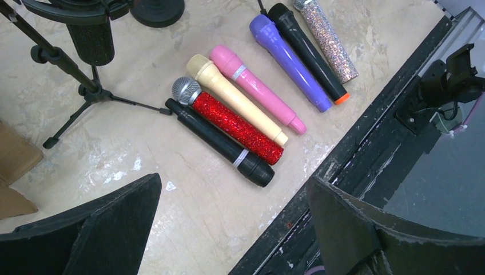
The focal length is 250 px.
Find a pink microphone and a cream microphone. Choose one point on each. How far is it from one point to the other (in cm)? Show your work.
Pink microphone: at (225, 58), depth ≈ 46.0 cm
Cream microphone: at (202, 70), depth ≈ 44.2 cm
Offset across the image ≈ 4.7 cm
Depth offset = 46.0 − 44.2 = 1.8 cm
Straight-line distance = √(offset across the image² + depth offset²) = √(4.7² + 1.8²) = 5.0 cm
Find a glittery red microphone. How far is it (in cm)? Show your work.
Pixel: (187, 94)
Edges: (174, 82), (280, 155)
Apparent size = √((280 − 174)² + (155 − 82)²) = 129 px
Real size ≈ 22.7 cm
Depth = focal length × real size / apparent size = 250 × 22.7 / 129 = 44.0 cm
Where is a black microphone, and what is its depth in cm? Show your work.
Pixel: (255, 169)
Edges: (165, 103), (270, 180)
Apparent size = √((270 − 165)² + (180 − 103)²) = 130 px
Real size ≈ 23.4 cm
Depth = focal length × real size / apparent size = 250 × 23.4 / 130 = 45.0 cm
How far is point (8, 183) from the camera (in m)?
0.396
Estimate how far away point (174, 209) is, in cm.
43.3
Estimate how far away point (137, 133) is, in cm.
44.7
